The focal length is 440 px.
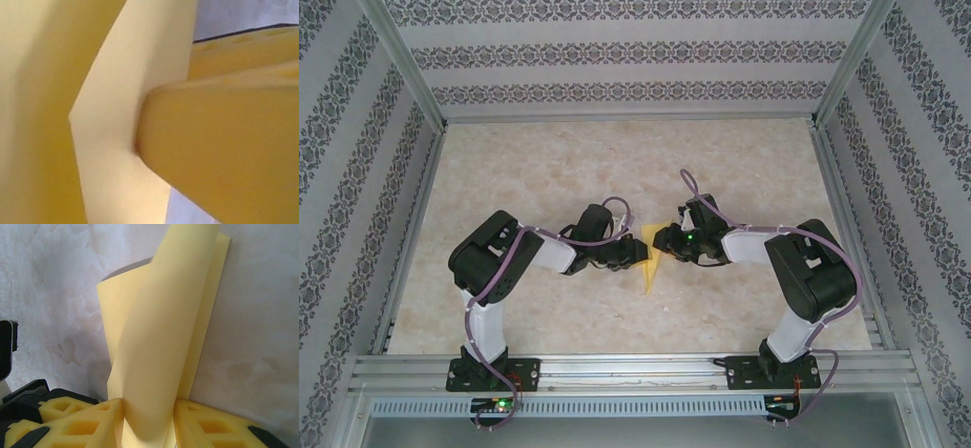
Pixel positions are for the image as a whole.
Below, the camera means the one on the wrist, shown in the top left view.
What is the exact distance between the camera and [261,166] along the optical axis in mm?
75

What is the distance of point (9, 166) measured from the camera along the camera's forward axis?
3.11 inches

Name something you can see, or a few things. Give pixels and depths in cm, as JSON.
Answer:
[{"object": "paper", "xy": [27, 20], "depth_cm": 7.7}]

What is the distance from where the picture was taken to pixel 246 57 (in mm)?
122

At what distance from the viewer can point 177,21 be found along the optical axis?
0.097 meters

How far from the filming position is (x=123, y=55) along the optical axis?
0.084m

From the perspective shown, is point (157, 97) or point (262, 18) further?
point (262, 18)

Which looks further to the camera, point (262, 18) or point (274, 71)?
point (262, 18)

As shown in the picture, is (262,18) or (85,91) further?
(262,18)

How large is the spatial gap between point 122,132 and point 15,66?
0.025 meters

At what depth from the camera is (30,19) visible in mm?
78

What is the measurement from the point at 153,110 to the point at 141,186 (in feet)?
0.060

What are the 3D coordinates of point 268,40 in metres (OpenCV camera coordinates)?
(0.032, -0.019, 0.124)

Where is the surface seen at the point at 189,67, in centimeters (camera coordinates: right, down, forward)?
(1.0, -1.2, 11.8)

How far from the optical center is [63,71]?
8.6cm

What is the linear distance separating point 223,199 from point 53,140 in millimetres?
34

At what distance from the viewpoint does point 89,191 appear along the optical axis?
0.081 m
